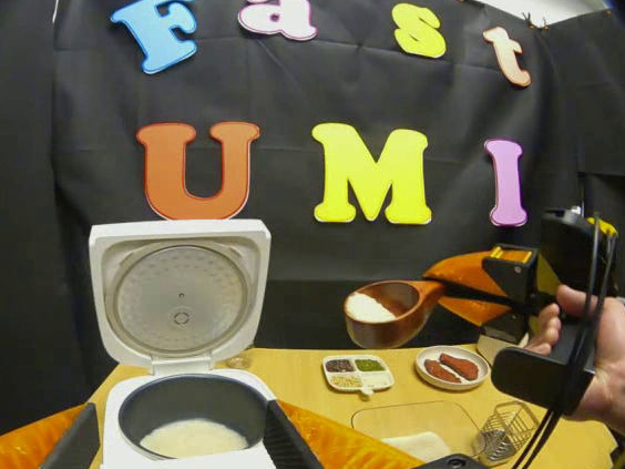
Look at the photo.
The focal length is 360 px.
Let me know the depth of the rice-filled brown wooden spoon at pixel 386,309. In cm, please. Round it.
22 cm
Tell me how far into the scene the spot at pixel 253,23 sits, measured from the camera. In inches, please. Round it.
31 in
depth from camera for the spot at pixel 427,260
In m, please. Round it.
0.95 m
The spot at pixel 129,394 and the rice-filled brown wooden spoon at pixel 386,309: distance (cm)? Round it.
34 cm
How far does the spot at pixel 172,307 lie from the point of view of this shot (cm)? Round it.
42 cm
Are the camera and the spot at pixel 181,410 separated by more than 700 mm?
No
